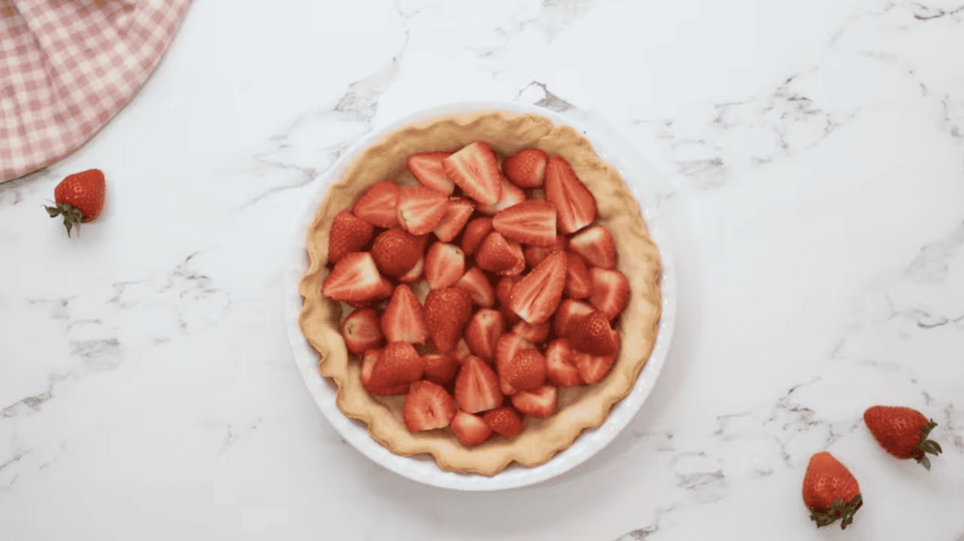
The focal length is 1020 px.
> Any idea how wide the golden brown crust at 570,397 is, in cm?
23.2 cm
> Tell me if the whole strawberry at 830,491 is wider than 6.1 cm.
no
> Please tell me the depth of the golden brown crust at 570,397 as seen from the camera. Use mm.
672 mm
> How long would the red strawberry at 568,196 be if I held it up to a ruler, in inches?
2.0 in
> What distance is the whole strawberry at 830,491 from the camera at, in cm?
68.8 cm
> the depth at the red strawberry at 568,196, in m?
0.656 m
